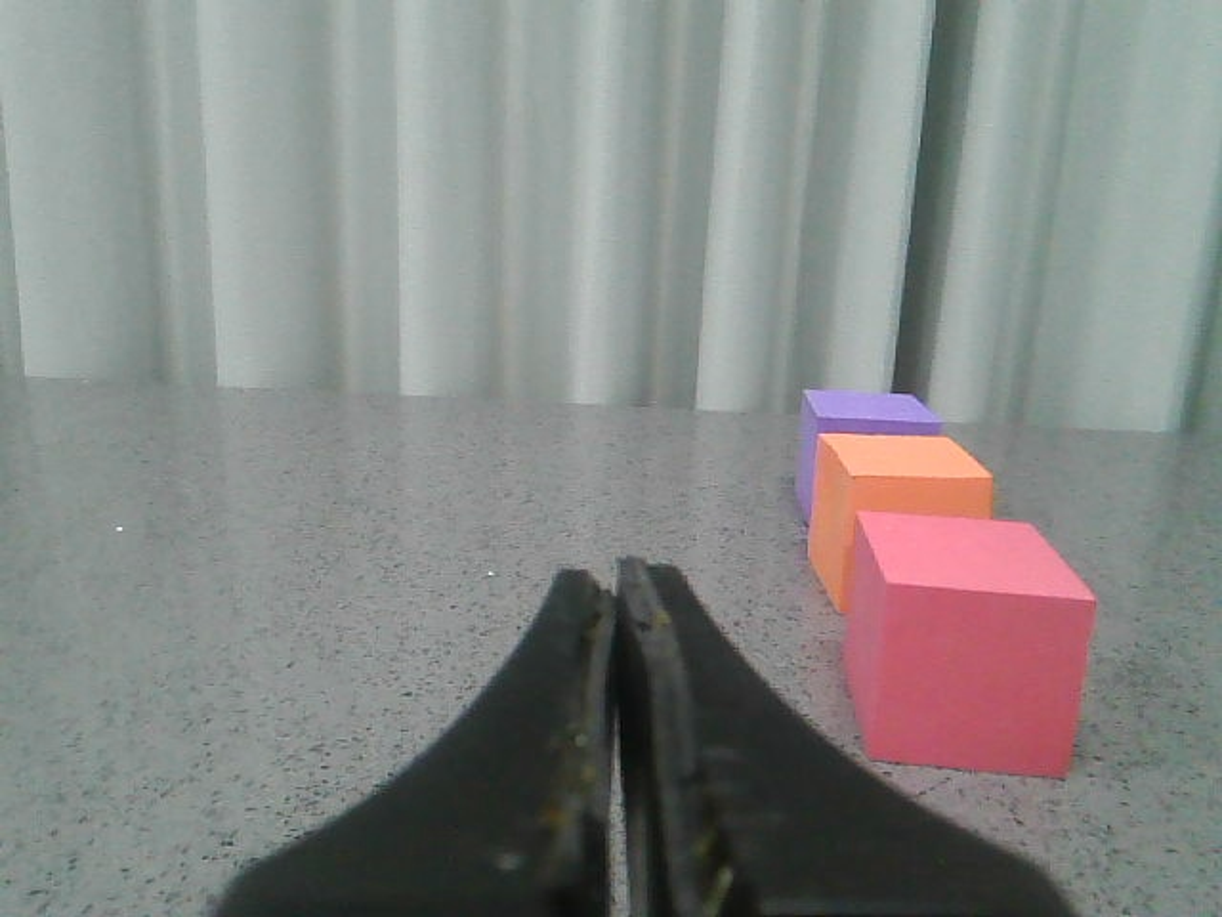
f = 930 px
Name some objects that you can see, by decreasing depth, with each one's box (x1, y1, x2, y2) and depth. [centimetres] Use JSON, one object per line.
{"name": "white curtain", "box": [0, 0, 1222, 430], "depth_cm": 67.2}
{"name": "purple block", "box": [794, 390, 941, 525], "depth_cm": 47.2}
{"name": "orange block", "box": [808, 434, 993, 613], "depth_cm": 37.3}
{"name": "red block", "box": [844, 512, 1096, 776], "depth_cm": 27.8}

